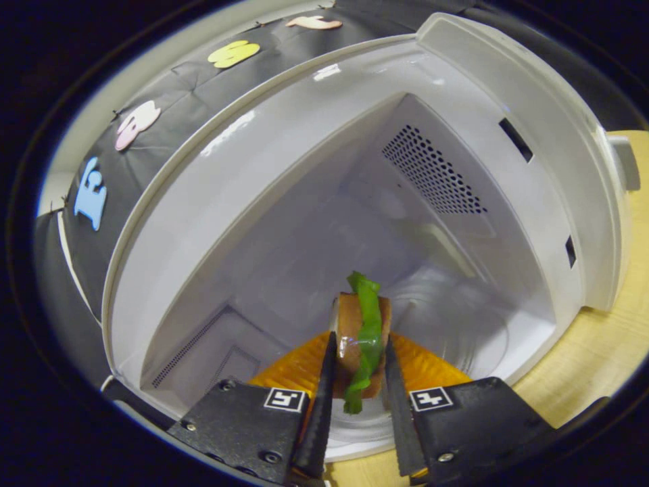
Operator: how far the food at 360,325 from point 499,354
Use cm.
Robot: 10.7 cm.
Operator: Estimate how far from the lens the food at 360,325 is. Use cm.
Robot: 12.2 cm.
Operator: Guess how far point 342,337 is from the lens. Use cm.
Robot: 11.8 cm.
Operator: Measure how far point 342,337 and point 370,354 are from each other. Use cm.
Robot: 2.1 cm.
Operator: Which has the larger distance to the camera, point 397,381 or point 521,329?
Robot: Point 521,329.
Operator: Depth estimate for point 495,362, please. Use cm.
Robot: 9.2 cm.
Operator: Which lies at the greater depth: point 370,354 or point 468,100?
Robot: Point 370,354.
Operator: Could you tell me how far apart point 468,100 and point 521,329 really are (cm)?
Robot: 16.5 cm.
